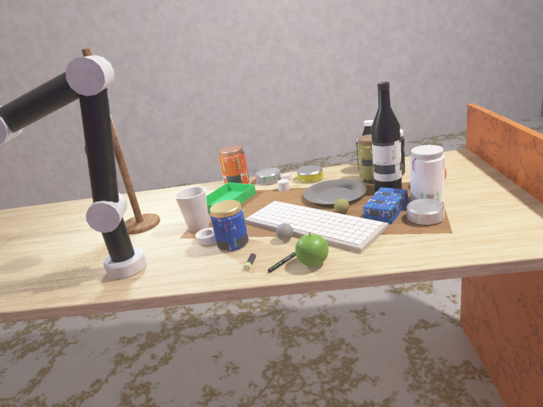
1. Need to know how much deeper the plate seen at column 334, row 191 is than the pen seen at column 282, row 262. I need it in cm.
32.1 cm
2. Need to know how much deeper pixel column 16, row 235 is than the bottle seen at column 386, row 143. I need it in cm.
22.1 cm
3. How distant is the pen seen at column 282, row 262 from pixel column 402, row 190? I need it in cm.
39.7 cm
4. The box seen at column 385, row 205 — depth? I need it in cm.
100.4 cm
5. The plate seen at column 334, row 191 to pixel column 429, row 172, how far? I need it in cm.
29.8 cm
6. What's the length of the vector from the bottle seen at column 386, row 143 to the box seen at column 385, row 205? I need it in cm.
18.7 cm
7. What's the z-distance of pixel column 364, row 215 from the camera? I need it in cm.
102.2 cm
